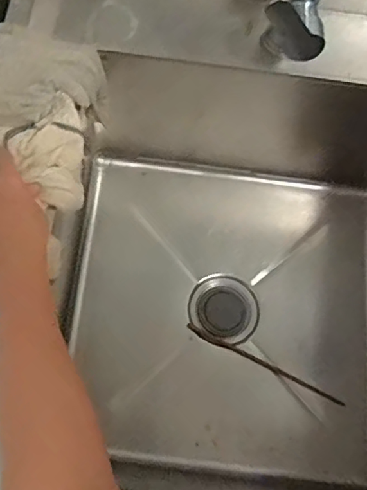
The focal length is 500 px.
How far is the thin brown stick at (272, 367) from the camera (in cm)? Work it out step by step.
Edges: (187, 326), (345, 406)
Actual size ≈ 28.4 cm
Apparent size = √((345 − 187)² + (406 − 326)²) = 177 px
Depth = focal length × actual size / apparent size = 500 × 28.4 / 177 = 80.2 cm
